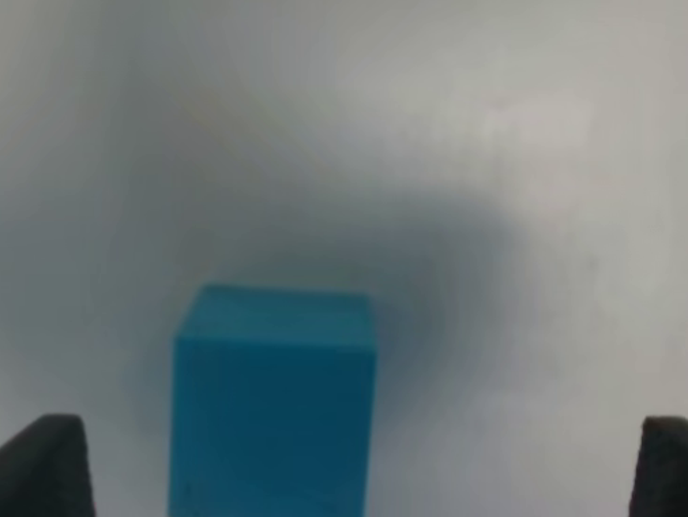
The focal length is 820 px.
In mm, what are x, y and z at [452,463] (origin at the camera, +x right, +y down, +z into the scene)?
(27, 51, 209)

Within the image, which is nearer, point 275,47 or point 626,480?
point 626,480

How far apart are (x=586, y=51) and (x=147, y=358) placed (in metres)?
0.125

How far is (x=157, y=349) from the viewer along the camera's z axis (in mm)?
200

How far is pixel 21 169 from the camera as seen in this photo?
188 mm

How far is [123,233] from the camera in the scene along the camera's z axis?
193 millimetres

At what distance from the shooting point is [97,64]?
0.183 metres

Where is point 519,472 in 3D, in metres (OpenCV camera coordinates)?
(0.044, 0.054, 0.210)

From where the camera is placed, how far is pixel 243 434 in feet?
0.550

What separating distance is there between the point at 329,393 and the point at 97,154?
0.077m

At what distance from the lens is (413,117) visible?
18.9 cm

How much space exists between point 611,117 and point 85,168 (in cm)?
12.1

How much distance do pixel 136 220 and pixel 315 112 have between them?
0.049m

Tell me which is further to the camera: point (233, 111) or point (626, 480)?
point (233, 111)

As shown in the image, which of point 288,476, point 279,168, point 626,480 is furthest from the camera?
point 279,168

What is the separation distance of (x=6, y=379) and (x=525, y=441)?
0.128 meters

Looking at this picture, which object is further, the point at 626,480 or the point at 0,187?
the point at 0,187

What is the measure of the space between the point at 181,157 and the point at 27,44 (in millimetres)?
40

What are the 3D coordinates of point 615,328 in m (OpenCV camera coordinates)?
(0.066, 0.017, 0.201)

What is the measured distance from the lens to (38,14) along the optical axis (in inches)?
7.08

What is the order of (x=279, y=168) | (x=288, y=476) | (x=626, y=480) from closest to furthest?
(x=626, y=480), (x=288, y=476), (x=279, y=168)

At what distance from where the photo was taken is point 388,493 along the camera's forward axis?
211mm

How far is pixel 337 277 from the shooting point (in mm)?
198
